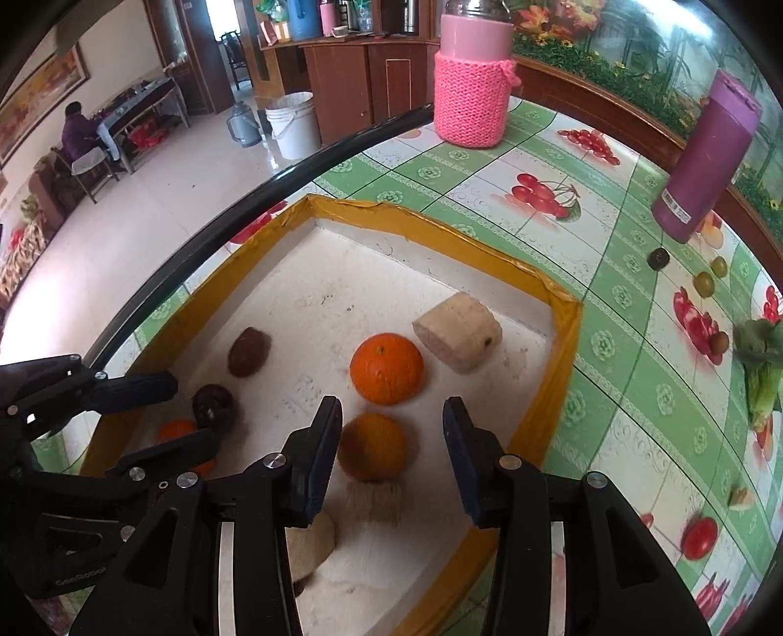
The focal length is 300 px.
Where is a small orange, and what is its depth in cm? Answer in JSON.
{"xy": [387, 365], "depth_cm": 13.2}
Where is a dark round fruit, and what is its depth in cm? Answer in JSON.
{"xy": [213, 402], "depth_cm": 13.6}
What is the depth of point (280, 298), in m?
0.184
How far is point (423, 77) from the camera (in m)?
0.921
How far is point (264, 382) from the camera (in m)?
0.159
